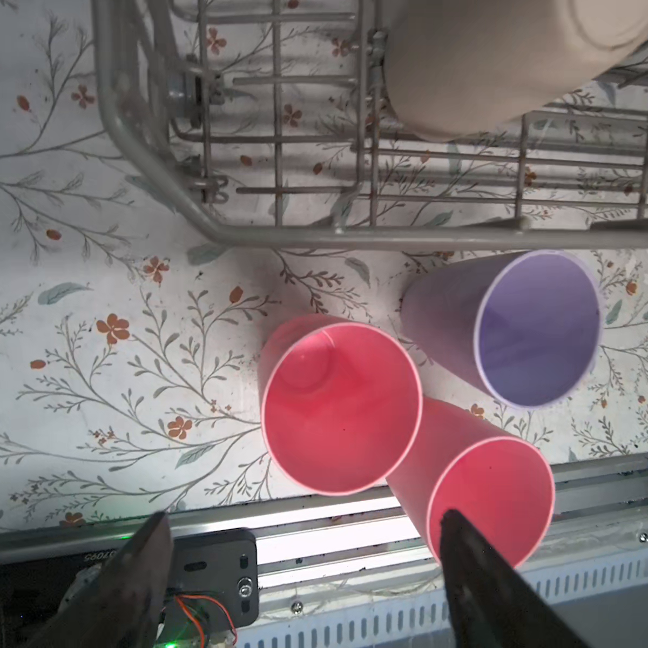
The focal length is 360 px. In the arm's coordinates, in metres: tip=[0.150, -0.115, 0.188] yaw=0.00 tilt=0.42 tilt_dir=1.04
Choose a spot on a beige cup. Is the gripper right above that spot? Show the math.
Beige cup: pixel (483, 59)
Spot straight below the gripper: (268, 421)
Gap right in the picture ≈ 0.090 m
Gap up in the picture ≈ 0.147 m
Picture right, in the arm's axes = (cos(yaw), sin(yaw)) = (cos(0.00), sin(0.00)) = (1.000, 0.000)
Picture up, in the arm's axes = (-sin(yaw), cos(yaw)) = (0.000, 1.000)
Move = gap right × picture right + gap up × picture up = 0.090 × (1.000, 0.000) + 0.147 × (0.000, 1.000) = (0.090, 0.147) m
Goal = tip + move = (0.150, -0.115) + (0.090, 0.147) = (0.240, 0.032) m
Length of the move = √(0.090² + 0.147²) = 0.172 m
Lined up (within 0.02 m)? 0.172 ≥ 0.02, so no
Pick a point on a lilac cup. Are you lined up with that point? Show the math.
Lilac cup: pixel (504, 318)
Spot straight below the gripper: (268, 421)
Gap right in the picture ≈ 0.161 m
Gap up in the picture ≈ 0.038 m
Picture right, in the arm's axes = (cos(yaw), sin(yaw)) = (cos(0.00), sin(0.00)) = (1.000, 0.000)
Picture up, in the arm's axes = (-sin(yaw), cos(yaw)) = (0.000, 1.000)
Move = gap right × picture right + gap up × picture up = 0.161 × (1.000, 0.000) + 0.038 × (0.000, 1.000) = (0.161, 0.038) m
Goal = tip + move = (0.150, -0.115) + (0.161, 0.038) = (0.311, -0.077) m
Length of the move = √(0.161² + 0.038²) = 0.165 m
Lined up (within 0.02 m)? 0.165 ≥ 0.02, so no
